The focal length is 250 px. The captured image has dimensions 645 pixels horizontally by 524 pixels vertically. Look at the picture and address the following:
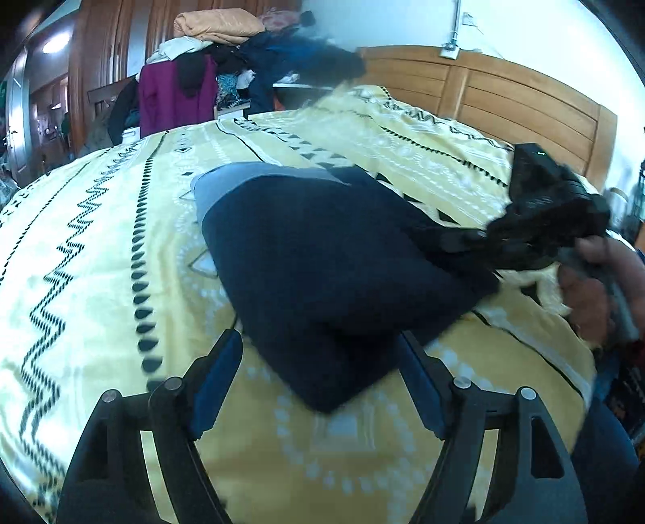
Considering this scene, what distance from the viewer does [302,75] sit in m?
1.103

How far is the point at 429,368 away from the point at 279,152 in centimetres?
53.6

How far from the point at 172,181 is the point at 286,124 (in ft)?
2.019

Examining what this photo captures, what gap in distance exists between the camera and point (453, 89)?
0.764 m

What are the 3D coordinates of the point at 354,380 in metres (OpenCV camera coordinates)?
(0.020, 0.067, 0.136)

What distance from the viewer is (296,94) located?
1.164 m

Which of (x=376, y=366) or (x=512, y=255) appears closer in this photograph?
(x=512, y=255)

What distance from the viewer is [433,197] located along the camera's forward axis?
1.268 feet

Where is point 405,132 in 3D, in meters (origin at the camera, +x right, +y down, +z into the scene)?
(0.269, -0.439, 0.673)

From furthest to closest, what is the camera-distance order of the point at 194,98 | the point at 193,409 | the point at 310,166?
1. the point at 194,98
2. the point at 310,166
3. the point at 193,409

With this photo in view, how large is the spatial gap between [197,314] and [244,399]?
75 millimetres

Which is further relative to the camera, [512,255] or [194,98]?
[194,98]

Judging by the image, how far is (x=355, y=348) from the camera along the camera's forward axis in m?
0.146

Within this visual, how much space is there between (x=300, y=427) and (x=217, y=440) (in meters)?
0.048

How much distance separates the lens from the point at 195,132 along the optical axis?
0.731 m

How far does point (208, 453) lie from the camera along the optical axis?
95 mm

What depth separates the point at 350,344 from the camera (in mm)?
145

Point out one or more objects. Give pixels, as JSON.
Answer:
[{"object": "folded navy garment", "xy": [322, 274]}, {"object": "bed", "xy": [101, 249]}]
